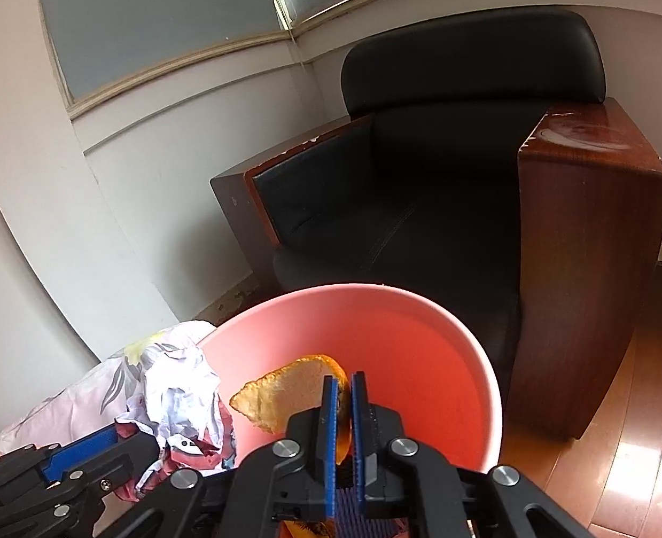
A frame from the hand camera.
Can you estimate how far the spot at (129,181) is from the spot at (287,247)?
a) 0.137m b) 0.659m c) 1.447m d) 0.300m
b
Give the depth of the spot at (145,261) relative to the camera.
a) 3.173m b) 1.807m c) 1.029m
c
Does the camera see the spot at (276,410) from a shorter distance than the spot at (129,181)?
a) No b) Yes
b
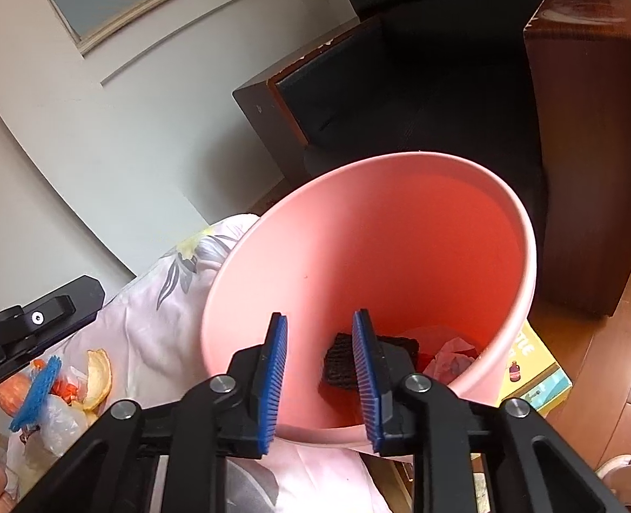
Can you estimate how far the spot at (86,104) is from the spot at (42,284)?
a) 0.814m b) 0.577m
b
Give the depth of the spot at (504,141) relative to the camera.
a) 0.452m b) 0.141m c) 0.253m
a
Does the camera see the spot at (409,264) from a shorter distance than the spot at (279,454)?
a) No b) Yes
a
